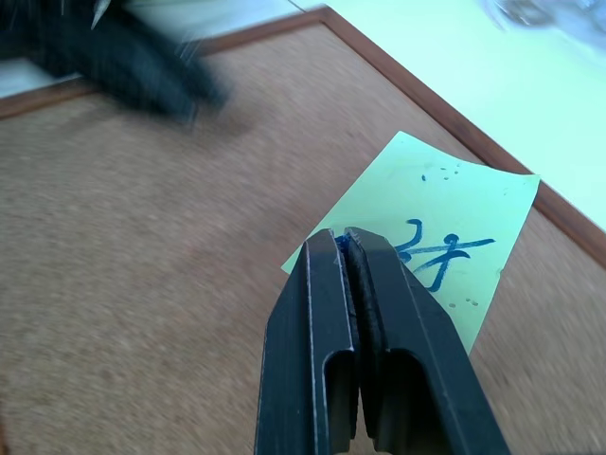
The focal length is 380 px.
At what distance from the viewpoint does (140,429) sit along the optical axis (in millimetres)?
138

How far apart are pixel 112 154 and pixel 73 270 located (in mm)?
73

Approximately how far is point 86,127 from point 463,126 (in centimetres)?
23.2

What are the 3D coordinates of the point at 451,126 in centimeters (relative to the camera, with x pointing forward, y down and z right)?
(23.7, -6.4, 9.7)

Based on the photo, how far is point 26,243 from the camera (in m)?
0.177

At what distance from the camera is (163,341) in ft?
0.513

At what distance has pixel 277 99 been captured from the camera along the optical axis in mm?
247

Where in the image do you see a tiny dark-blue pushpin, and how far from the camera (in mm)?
(337, 243), 86 mm

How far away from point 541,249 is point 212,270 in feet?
0.541

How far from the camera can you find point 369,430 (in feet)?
0.223

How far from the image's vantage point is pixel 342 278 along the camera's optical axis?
7.0cm

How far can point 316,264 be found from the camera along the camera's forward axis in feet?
0.240

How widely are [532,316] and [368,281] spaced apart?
0.456ft

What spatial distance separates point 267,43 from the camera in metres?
0.285

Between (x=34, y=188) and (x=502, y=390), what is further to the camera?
(x=34, y=188)

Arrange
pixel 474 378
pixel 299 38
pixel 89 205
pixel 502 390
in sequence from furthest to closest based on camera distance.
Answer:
1. pixel 299 38
2. pixel 89 205
3. pixel 502 390
4. pixel 474 378

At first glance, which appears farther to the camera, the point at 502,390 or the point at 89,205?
the point at 89,205

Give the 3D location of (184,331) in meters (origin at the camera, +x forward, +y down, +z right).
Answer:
(0.159, 0.045, -0.049)
